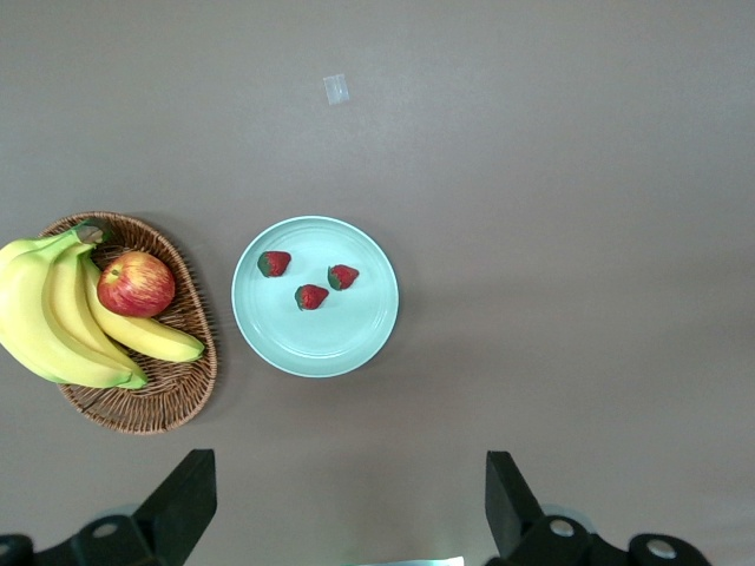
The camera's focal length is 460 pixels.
In which direction and by how much should the end effector translate sideways to align with the plate at pixel [328, 341]? A rough figure will do. Answer in a sentence. Answer: The TCP must translate sideways to align with the plate at pixel [328, 341], by 57mm to the left.
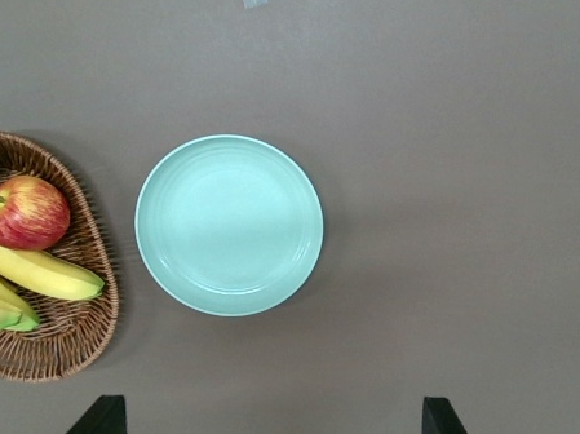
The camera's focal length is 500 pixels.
In which direction and by how much should the end effector translate sideways to align with the red apple? A rough figure will do. Answer in a sentence. Answer: The TCP must translate sideways to align with the red apple, by 255mm to the left.
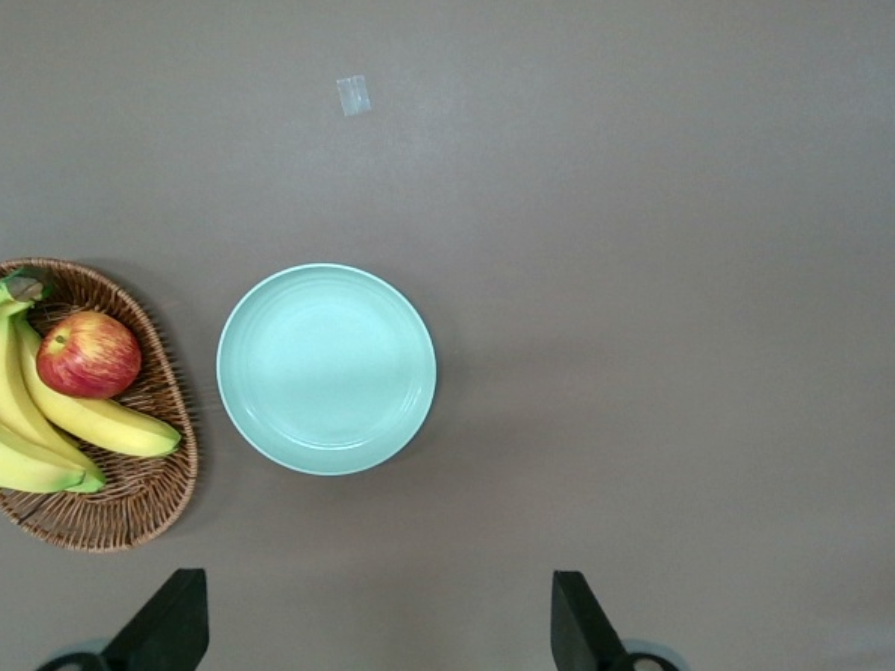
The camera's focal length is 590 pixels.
In which direction and by how much should the end effector translate sideways to align with the red apple? A rough figure will do. Answer in a sentence. Answer: The TCP must translate sideways to align with the red apple, by 255mm to the left.
